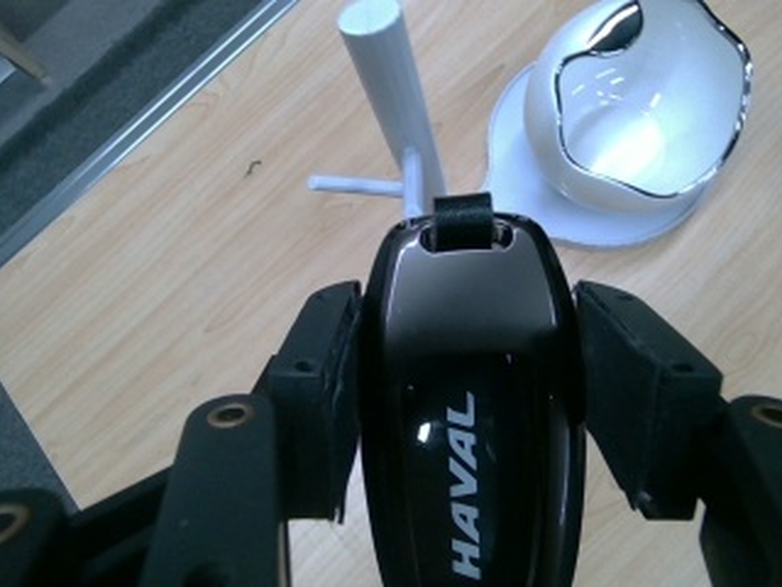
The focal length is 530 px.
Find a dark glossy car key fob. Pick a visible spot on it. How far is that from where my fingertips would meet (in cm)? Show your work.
Where the fingertips would meet: at (458, 329), depth ≈ 11.4 cm
Dark glossy car key fob: at (472, 409), depth ≈ 9.1 cm
Ahead = object depth - fingertip depth = 9.1 - 11.4 = -2.3 cm
Right of the fingertips ≈ 0.1 cm
Down from the fingertips ≈ 1.2 cm
Straight-line distance = sqrt(ahead^2 + right^2 + down^2) = sqrt((-2.3)^2 + 0.1^2 + 1.2^2) = 2.6 cm
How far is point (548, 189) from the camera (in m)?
0.396
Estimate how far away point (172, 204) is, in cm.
45.3
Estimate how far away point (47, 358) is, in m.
0.438
